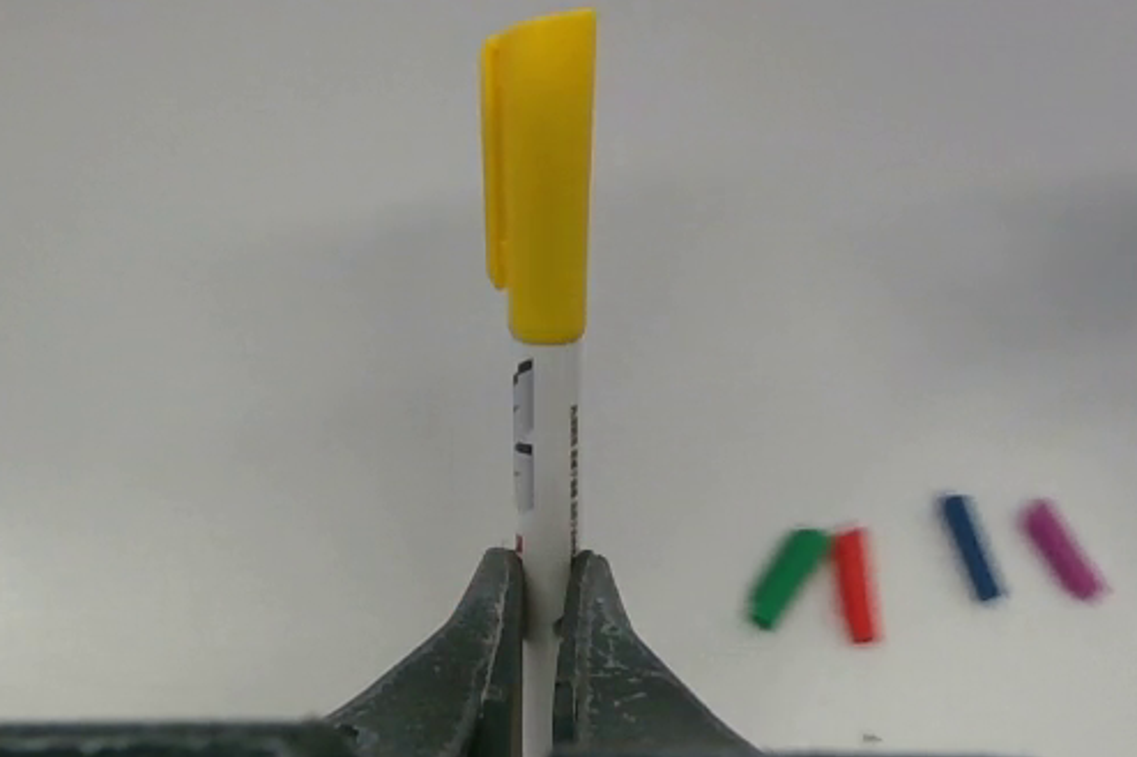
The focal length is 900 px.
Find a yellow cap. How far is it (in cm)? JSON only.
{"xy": [537, 60], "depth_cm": 10.3}
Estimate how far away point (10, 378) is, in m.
0.270
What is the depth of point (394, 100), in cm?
34.2
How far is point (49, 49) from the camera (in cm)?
30.8
